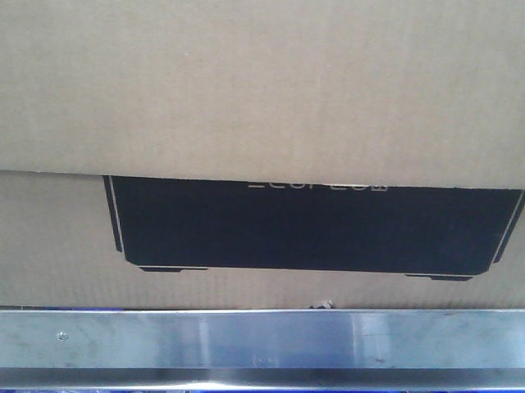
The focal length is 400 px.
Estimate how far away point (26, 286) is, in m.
0.282
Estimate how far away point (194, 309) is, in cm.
29.3
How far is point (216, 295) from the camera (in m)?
0.286
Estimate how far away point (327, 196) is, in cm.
24.6
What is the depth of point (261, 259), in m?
0.271
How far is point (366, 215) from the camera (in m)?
0.252
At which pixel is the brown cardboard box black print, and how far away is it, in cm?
(191, 182), 24.0 cm
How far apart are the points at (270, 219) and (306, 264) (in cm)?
4.3
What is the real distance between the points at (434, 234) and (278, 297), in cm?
11.4
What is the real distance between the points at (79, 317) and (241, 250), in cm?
13.3
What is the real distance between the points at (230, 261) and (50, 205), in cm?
11.8
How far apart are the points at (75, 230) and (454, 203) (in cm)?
23.7
